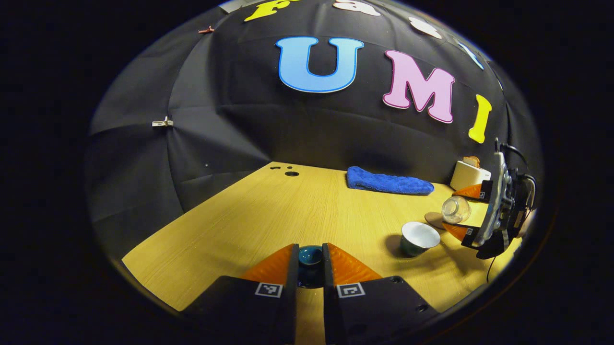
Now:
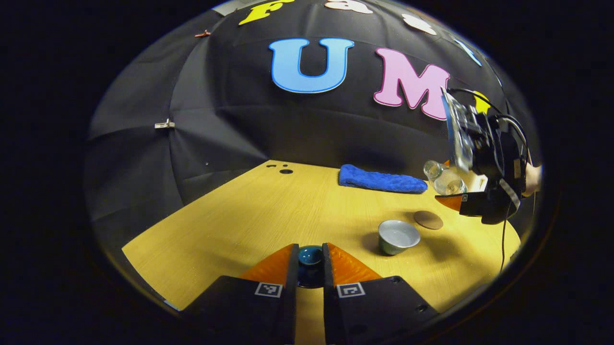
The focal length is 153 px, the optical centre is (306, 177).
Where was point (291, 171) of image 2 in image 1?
[297, 174]
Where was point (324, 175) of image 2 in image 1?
[331, 177]
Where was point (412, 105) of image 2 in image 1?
[419, 108]
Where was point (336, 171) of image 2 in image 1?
[343, 174]
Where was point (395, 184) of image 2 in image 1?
[403, 186]
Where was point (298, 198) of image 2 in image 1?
[310, 202]
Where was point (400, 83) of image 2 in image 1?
[408, 85]
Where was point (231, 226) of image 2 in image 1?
[243, 235]
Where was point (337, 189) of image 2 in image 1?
[348, 192]
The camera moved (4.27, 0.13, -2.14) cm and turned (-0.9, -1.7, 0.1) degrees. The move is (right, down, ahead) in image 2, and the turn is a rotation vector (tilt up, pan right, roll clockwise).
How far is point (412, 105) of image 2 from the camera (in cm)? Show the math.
In image 1: (419, 108)
Lens distortion: too large to triangulate
Estimated depth: about 41.7 cm
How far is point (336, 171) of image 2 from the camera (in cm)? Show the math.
In image 1: (343, 174)
Lens distortion: small
Without the rotation = (343, 174) rotated by (0.9, 1.7, -0.1) degrees = (348, 171)
Parallax in x = 348 - 336 = 12 px
Pixels from centre = 348 - 306 = 42 px
Depth = (focal length * move right - pixels from centre * move ahead) / parallax = (153 * 4.27 - 42 * (-2.14)) / 12 = (653.31 - (-89.88)) / 12 = 743.19 / 12 = 61.9 cm
